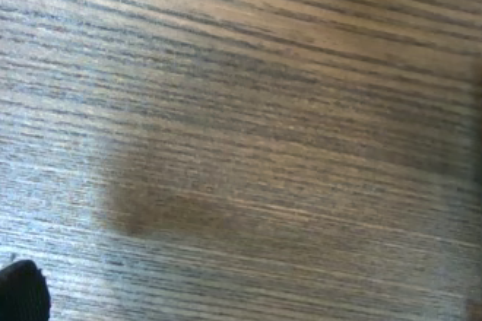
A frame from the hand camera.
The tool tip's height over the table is 2.5 cm.
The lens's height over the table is 11.0 cm.
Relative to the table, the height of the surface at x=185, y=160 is 0.0 cm.
